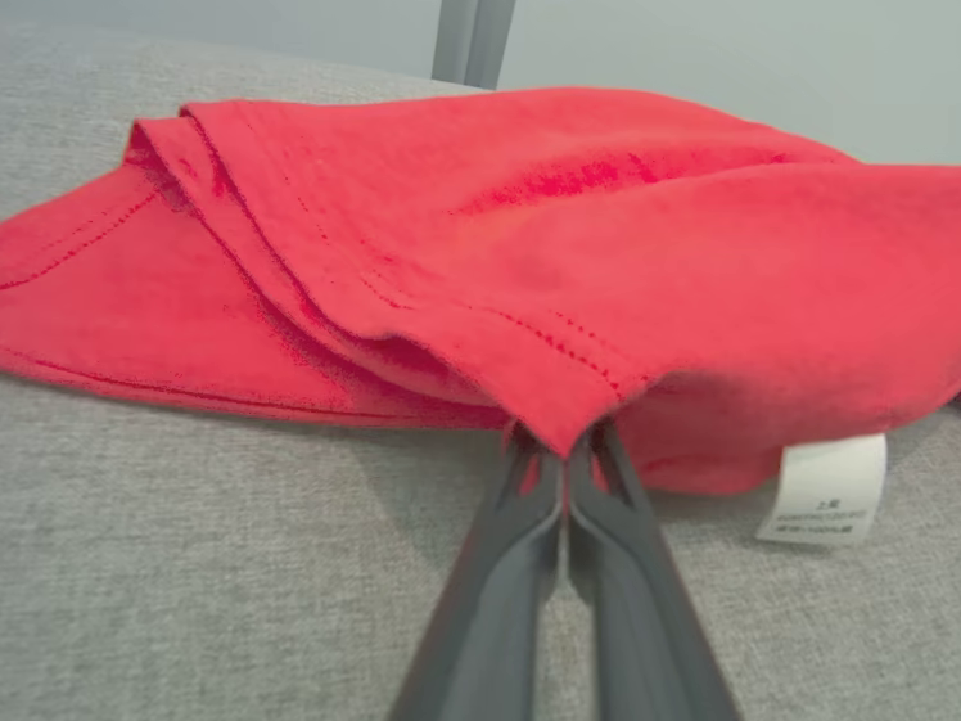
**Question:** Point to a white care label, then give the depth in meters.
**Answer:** x=828, y=491, 0.139 m

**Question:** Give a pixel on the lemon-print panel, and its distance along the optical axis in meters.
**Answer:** Not in this picture.

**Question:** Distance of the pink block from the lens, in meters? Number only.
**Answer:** Can't see any pink block.

